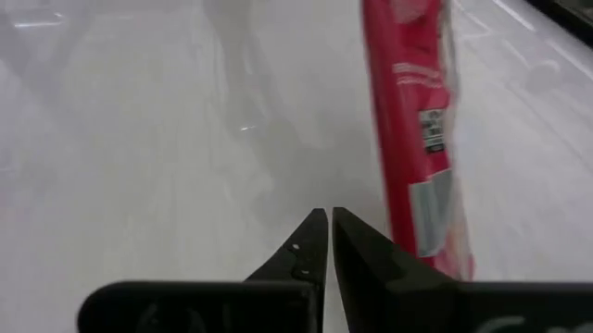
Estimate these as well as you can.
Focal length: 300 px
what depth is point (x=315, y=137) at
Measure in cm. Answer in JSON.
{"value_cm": 24.2}

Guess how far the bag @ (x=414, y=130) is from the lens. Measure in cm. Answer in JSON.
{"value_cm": 11.0}

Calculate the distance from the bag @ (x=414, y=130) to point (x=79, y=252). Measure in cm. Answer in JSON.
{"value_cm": 20.1}

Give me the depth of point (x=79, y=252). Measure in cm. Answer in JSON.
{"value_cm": 18.2}

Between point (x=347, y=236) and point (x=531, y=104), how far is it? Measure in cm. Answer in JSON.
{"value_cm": 29.1}

